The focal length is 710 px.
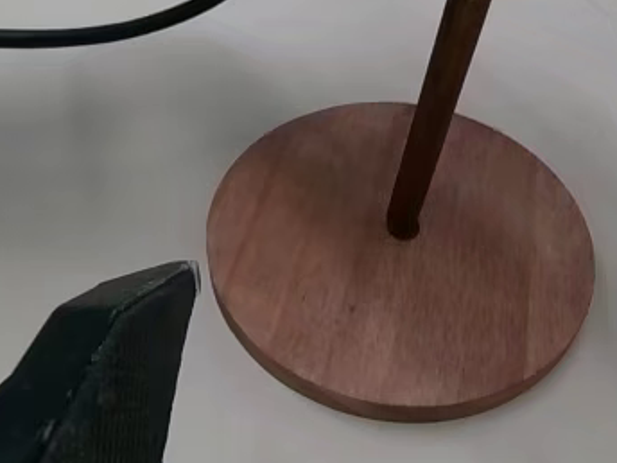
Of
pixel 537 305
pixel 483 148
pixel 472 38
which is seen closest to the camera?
pixel 472 38

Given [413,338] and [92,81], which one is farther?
[92,81]

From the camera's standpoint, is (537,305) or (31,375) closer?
(31,375)

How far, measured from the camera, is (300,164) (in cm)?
27.6

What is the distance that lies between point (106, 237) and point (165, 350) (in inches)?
7.19

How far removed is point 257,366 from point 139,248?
65 mm

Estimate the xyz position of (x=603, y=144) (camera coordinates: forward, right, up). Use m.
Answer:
(0.306, 0.131, 0.039)

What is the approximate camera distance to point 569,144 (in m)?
0.305

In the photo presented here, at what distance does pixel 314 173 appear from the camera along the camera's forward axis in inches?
10.72

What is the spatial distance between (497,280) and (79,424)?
195 mm

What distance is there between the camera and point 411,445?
216 millimetres

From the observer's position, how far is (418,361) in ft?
0.729

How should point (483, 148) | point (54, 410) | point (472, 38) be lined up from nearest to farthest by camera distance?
1. point (54, 410)
2. point (472, 38)
3. point (483, 148)

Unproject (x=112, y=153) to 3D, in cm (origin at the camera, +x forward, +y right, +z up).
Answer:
(29.2, -7.8, 3.2)

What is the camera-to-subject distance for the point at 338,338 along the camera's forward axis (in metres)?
0.227

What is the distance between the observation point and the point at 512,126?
31.0 cm

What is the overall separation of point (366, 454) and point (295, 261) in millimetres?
69

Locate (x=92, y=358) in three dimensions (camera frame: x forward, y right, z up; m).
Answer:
(0.070, -0.021, -0.012)

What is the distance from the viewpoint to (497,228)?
0.256 metres

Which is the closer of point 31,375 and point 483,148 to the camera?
point 31,375

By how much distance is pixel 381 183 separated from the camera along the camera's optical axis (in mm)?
269

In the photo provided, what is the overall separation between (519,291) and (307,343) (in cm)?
7.5

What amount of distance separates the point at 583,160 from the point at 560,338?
0.103 m
